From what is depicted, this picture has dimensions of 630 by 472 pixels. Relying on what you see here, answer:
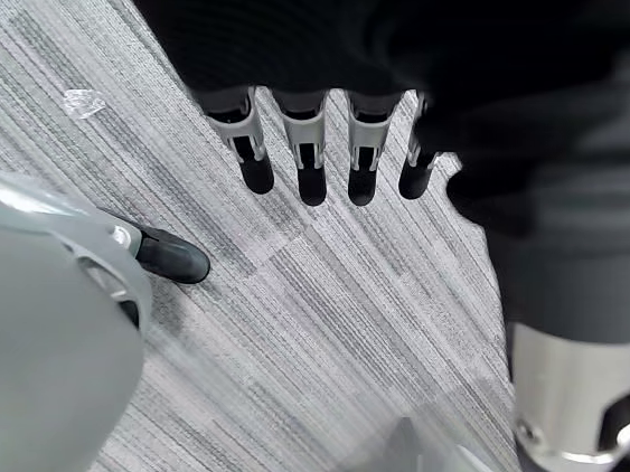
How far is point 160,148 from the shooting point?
55.4 cm

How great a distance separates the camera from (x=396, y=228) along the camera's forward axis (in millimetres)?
651

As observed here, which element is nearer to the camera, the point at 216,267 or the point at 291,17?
the point at 291,17

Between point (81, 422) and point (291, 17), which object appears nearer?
point (291, 17)

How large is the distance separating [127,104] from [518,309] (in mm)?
607

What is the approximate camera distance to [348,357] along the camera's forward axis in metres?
0.630

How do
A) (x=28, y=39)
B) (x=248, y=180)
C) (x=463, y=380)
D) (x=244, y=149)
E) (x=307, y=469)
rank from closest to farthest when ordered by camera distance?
1. (x=244, y=149)
2. (x=248, y=180)
3. (x=28, y=39)
4. (x=307, y=469)
5. (x=463, y=380)

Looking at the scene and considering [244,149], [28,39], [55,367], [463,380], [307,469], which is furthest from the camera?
[463,380]

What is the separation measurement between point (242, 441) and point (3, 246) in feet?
1.721

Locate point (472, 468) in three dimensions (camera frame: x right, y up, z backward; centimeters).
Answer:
(22.9, -33.7, -47.4)

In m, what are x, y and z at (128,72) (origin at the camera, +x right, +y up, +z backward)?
(-0.268, 0.235, -0.545)

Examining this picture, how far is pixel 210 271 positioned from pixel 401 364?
0.394 m

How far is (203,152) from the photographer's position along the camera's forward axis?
0.569 meters

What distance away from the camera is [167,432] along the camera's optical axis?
1.831ft

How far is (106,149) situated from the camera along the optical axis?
538 mm

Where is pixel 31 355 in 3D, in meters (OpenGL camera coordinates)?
(-0.145, -0.062, -0.186)

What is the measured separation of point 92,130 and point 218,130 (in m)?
0.505

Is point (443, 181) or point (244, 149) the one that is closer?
point (244, 149)

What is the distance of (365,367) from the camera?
63.8 centimetres

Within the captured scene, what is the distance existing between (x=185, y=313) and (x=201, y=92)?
1.740 ft

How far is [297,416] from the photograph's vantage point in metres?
0.606

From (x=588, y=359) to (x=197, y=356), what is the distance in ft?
1.939

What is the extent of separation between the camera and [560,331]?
0.187 feet
